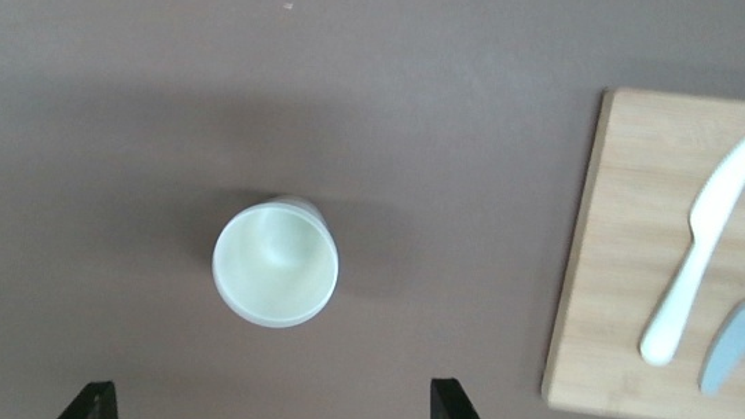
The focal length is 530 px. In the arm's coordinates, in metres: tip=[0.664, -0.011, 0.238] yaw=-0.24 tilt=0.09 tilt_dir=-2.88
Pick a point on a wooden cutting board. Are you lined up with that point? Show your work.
Wooden cutting board: pixel (660, 143)
Where the gripper would land: (317, 223)
Error right in the image ≈ 0.235 m
Error up in the image ≈ 0.059 m
Image right, in the arm's axes = (cos(yaw), sin(yaw)) = (cos(-0.24), sin(-0.24)) = (0.971, -0.238)
Image up, in the arm's axes = (-sin(yaw), cos(yaw)) = (0.238, 0.971)
Move = error right × image right + error up × image up = 0.235 × (0.971, -0.238) + 0.059 × (0.238, 0.971) = (0.242, 0.001) m
New position = tip + move = (0.664, -0.011) + (0.242, 0.001) = (0.906, -0.010) m
Distance to move = √(0.242² + 0.001²) = 0.242 m
Lined up (within 0.02 m)? 0.242 ≥ 0.02, so no
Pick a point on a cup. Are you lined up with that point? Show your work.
Cup: pixel (275, 257)
Where the gripper would land: (317, 223)
Error right in the image ≈ -0.032 m
Error up in the image ≈ -0.026 m
Image right, in the arm's axes = (cos(yaw), sin(yaw)) = (cos(-0.24), sin(-0.24)) = (0.971, -0.238)
Image up, in the arm's axes = (-sin(yaw), cos(yaw)) = (0.238, 0.971)
Move = error right × image right + error up × image up = -0.032 × (0.971, -0.238) + (-0.026) × (0.238, 0.971) = (-0.037, -0.018) m
New position = tip + move = (0.664, -0.011) + (-0.037, -0.018) = (0.627, -0.029) m
Distance to move = √((-0.037)² + (-0.018)²) = 0.041 m
Lined up (within 0.02 m)? 0.041 ≥ 0.02, so no
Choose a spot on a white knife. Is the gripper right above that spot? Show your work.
White knife: pixel (715, 199)
Where the gripper would land: (317, 223)
Error right in the image ≈ 0.273 m
Error up in the image ≈ 0.021 m
Image right, in the arm's axes = (cos(yaw), sin(yaw)) = (cos(-0.24), sin(-0.24)) = (0.971, -0.238)
Image up, in the arm's axes = (-sin(yaw), cos(yaw)) = (0.238, 0.971)
Move = error right × image right + error up × image up = 0.273 × (0.971, -0.238) + 0.021 × (0.238, 0.971) = (0.270, -0.045) m
New position = tip + move = (0.664, -0.011) + (0.270, -0.045) = (0.934, -0.056) m
Distance to move = √(0.270² + (-0.045)²) = 0.274 m
Lined up (within 0.02 m)? 0.274 ≥ 0.02, so no
